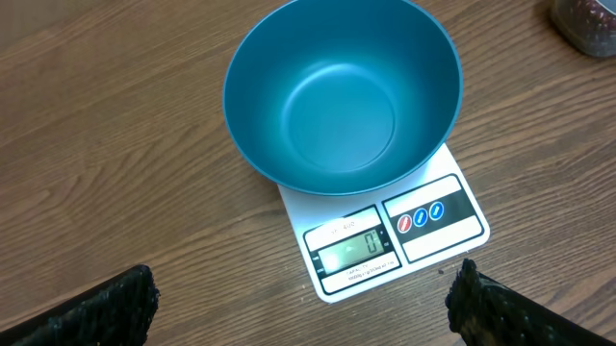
### Compute the distance from the fingertips to the blue bowl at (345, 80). Answer in a sentence.
The blue bowl is located 23.2 cm from the end effector's fingertips.

### Tell me the sideways offset of the white scale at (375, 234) relative to the end effector. Answer in a sentence.
Laterally, the white scale lies away from the gripper tips by 5.7 cm right.

### The white scale: still ahead of the fingertips after they advance 9 cm in the direction they face?
Yes

